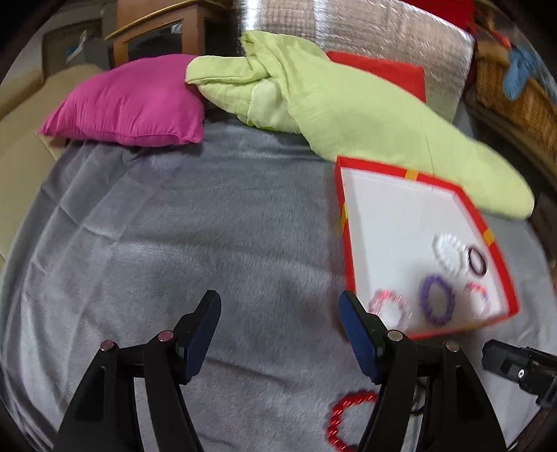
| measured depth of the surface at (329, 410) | 124mm |
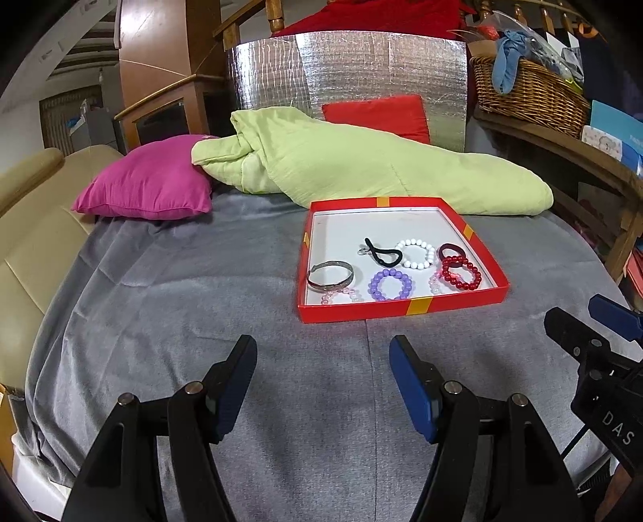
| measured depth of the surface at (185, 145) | 521mm |
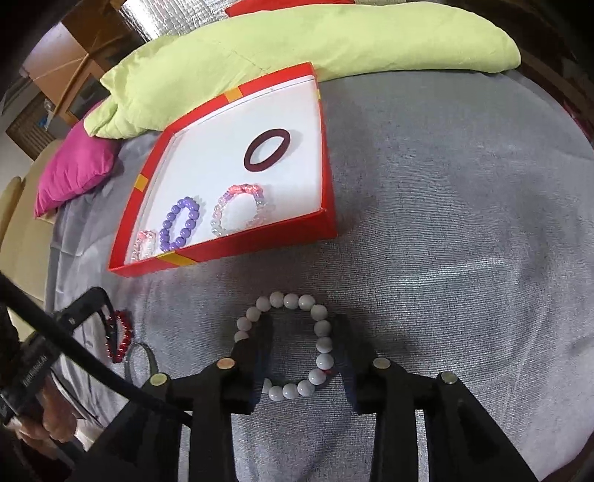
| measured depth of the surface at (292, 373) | 123mm |
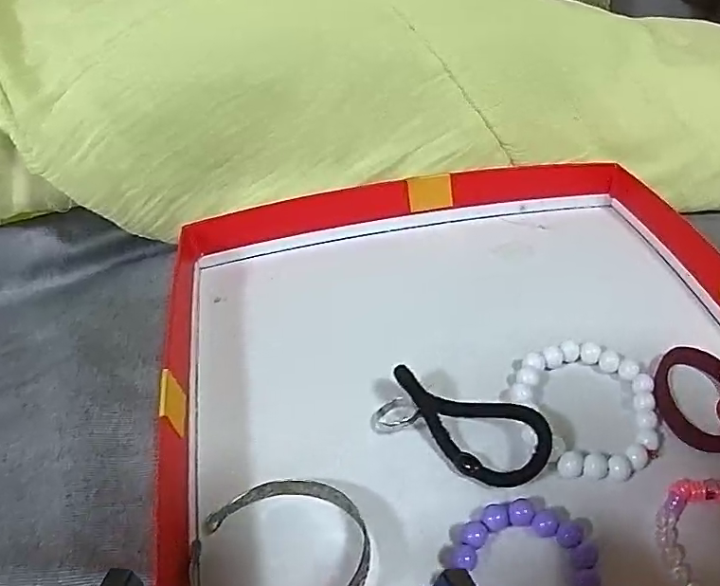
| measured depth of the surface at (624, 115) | 335mm |
